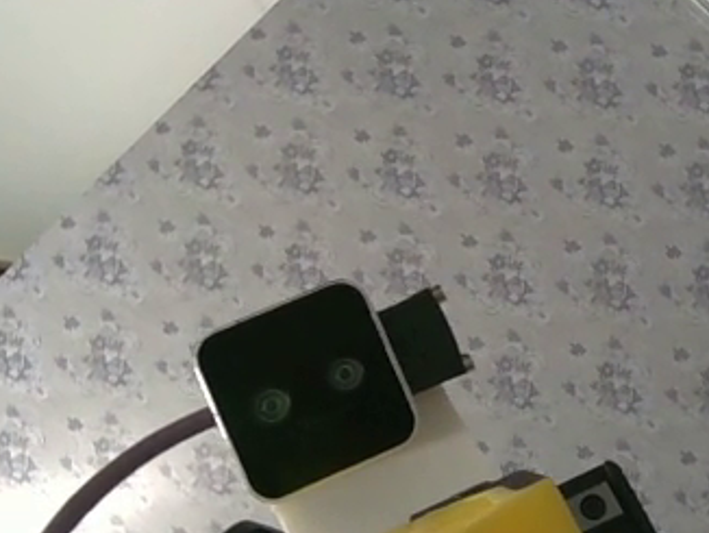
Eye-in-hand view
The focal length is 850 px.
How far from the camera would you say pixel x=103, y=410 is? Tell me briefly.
Depth: 757 mm.
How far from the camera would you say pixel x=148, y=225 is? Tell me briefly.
Depth: 769 mm.
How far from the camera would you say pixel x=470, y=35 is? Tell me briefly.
Depth: 743 mm.
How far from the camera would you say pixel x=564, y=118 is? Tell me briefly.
Depth: 721 mm.
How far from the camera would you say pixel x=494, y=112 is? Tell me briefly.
Depth: 732 mm.
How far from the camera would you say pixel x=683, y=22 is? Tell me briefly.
Depth: 712 mm.
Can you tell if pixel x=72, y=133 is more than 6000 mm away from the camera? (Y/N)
N
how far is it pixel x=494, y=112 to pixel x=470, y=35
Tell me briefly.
70 mm or so.
